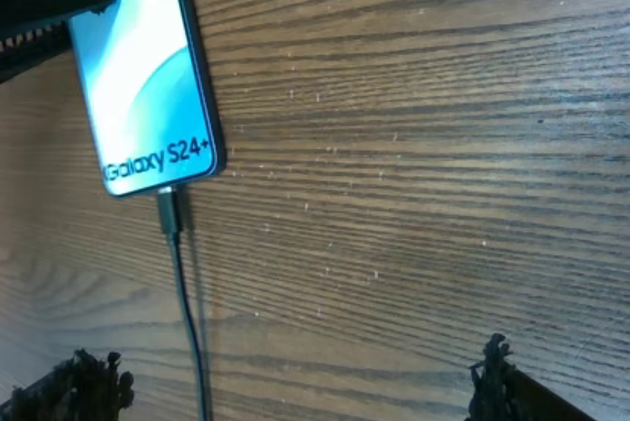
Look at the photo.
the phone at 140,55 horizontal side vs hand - left
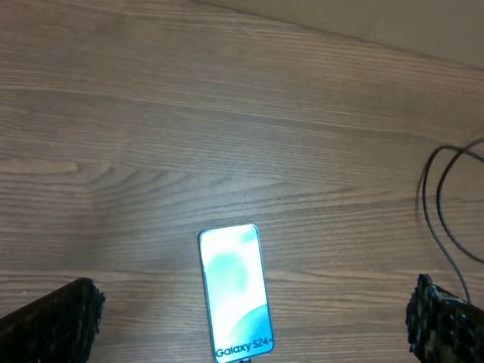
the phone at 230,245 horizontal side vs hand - left
